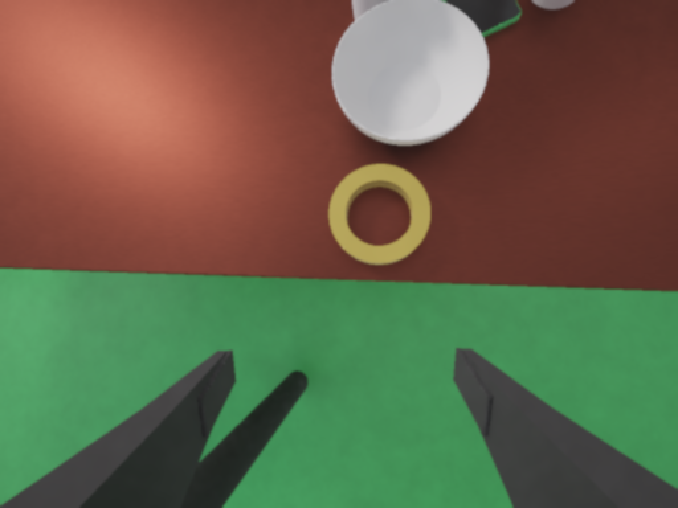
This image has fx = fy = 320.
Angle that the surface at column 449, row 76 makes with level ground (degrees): 38
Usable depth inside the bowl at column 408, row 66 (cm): 5
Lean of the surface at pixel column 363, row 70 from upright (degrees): 50
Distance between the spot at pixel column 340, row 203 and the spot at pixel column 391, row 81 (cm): 17
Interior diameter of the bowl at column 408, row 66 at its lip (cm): 16
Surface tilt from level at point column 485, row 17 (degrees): 0
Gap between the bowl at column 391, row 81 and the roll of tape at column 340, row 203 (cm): 2
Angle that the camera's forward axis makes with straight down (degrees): 9
